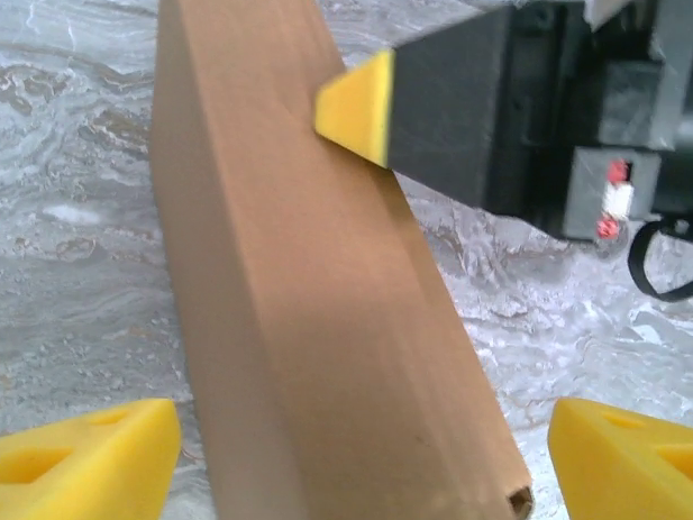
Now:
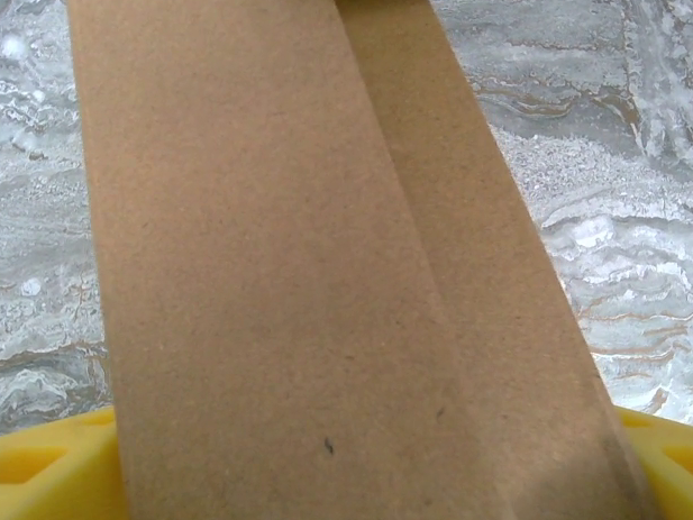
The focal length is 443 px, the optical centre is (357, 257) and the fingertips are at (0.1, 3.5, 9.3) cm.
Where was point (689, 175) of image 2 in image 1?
[492, 290]
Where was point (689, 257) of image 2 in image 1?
[495, 345]
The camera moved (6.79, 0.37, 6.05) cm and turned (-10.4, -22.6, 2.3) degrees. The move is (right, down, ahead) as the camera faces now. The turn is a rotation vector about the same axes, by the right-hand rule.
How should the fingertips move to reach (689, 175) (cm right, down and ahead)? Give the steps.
Same point in image 1: (492, 290)
Lens distortion: small, but the parallax is too slight for a reliable depth
Estimated depth ≈ 24.9 cm
Right of the camera ≈ 19.0 cm
Down from the camera ≈ -4.7 cm
Offset = (right, down, depth) − fingertips = (19.0, -4.7, 24.9) − (0.1, 3.5, 9.3) = (18.9, -8.2, 15.6) cm
Would closing now pinch that exact spot? no
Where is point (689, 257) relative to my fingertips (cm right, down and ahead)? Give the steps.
Same point in image 1: (495, 345)
Lens distortion: small
Without the rotation = (495, 345) rotated by (10.4, 22.6, -2.3) degrees = (724, 263)
Disparity in x = 724 − 689 = 35 px
Pixels from centre = 724 − 357 = 367 px
Depth = (focal length × move right − pixels from centre × move ahead) ÷ disparity = (443 × 6.79 − 367 × 6.05) ÷ 35 = (3007.97 − 2220.35) ÷ 35 = 787.62 ÷ 35 = 22.5 cm
Right of the camera ≈ 17.1 cm
Down from the camera ≈ 0.0 cm
Offset = (right, down, depth) − fingertips = (17.1, 0.0, 22.5) − (0.1, 3.5, 9.3) = (17.0, -3.5, 13.2) cm
Would closing now pinch that exact spot? no
